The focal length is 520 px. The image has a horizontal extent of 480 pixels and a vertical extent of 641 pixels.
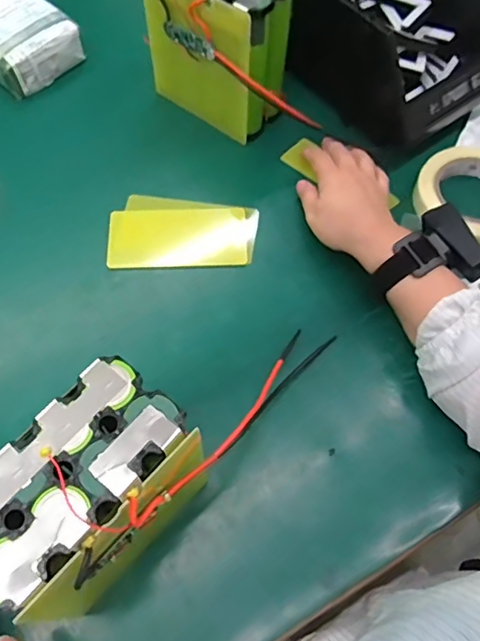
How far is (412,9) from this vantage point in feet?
1.988

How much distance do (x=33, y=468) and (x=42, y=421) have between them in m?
0.028

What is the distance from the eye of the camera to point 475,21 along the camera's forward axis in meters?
0.569

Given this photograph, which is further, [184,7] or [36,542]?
[184,7]

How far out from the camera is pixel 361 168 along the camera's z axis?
0.525m

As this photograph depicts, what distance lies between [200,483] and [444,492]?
0.193 meters

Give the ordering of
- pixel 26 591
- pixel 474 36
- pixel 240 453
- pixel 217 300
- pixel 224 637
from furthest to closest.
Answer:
1. pixel 474 36
2. pixel 217 300
3. pixel 240 453
4. pixel 224 637
5. pixel 26 591

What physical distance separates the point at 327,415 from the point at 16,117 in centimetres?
48.0

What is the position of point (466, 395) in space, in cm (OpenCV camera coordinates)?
(17.1, 5.8, 40.0)

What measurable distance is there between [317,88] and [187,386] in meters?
0.384

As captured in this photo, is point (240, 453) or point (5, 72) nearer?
point (240, 453)

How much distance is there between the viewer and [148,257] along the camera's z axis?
1.677ft

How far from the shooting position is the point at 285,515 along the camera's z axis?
40.3 cm

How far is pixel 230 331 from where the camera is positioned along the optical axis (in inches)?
19.03

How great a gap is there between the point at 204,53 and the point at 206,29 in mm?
25

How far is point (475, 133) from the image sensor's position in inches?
23.69

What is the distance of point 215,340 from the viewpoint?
480mm

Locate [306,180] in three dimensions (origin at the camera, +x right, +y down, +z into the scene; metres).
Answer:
(0.067, -0.141, 0.547)

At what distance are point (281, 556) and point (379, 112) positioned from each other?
0.449m

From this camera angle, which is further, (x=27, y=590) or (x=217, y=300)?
(x=217, y=300)

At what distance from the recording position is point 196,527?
15.41 inches

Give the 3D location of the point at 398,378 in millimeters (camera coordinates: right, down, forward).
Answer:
(138, 52, 461)

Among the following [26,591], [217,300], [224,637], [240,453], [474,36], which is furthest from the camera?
[474,36]
